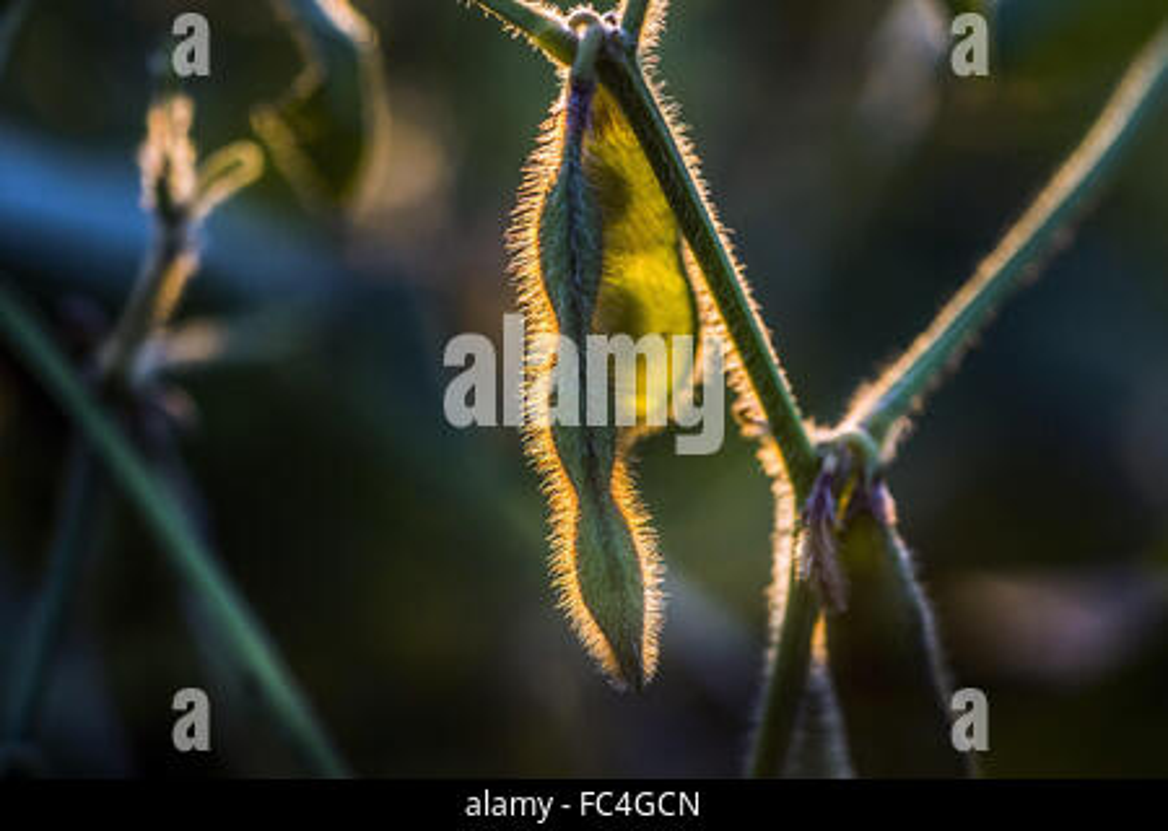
What's the distance to pixel <572, 557> from the camera position? Round it.
17 centimeters.
Camera distance of the fuzzy green pod near <574, 299>? Round it.
About 17 centimeters from the camera.
Guess how far pixel <585, 242> is from the lens. Round it.
Close to 17 centimeters.
Is pixel <663, 302> more distant from the camera than 30 centimeters? Return a boolean.
false
Where along the depth axis is pixel <624, 331>, counting from the camera? Round it.
I'd say 18 centimeters.
